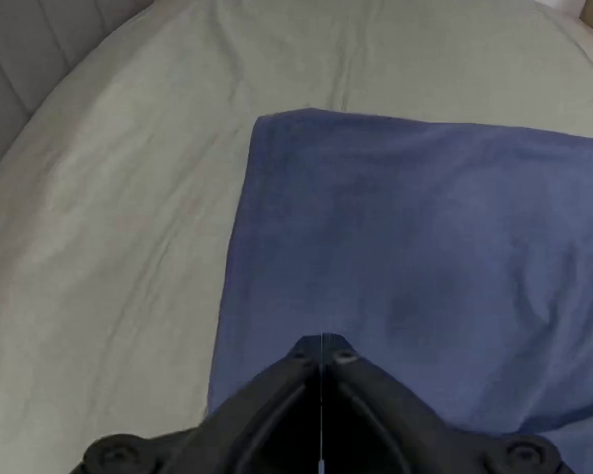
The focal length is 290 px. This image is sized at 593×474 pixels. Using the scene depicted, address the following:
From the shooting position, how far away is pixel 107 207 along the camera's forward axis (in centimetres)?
23.1

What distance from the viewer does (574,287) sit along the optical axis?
152 mm

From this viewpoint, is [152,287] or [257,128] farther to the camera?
[257,128]

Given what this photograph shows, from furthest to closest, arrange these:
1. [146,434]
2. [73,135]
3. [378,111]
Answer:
[73,135] > [378,111] > [146,434]

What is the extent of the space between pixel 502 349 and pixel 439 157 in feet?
0.515

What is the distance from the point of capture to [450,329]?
0.159m

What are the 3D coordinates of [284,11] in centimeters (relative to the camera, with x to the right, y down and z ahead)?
(-2.8, -38.5, 40.6)

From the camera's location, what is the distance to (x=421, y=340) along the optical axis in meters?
0.160

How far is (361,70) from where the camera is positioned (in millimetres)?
293

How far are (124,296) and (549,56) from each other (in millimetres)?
685

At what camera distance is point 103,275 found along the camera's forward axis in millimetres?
199

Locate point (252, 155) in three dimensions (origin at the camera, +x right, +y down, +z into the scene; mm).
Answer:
(-38, -68, 240)

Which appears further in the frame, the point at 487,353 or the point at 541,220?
the point at 541,220

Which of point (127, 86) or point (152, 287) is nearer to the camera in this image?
point (152, 287)

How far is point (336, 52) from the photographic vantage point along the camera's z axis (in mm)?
317

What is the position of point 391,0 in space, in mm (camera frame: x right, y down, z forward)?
(173, -452, 421)

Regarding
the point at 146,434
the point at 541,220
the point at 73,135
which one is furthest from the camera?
the point at 73,135

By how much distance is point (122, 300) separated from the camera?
7.42 inches

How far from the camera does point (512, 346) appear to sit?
0.479 ft

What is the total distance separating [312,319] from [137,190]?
0.187 metres

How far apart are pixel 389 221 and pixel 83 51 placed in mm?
715

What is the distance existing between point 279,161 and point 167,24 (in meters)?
0.485

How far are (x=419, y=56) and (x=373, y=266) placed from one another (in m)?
0.296
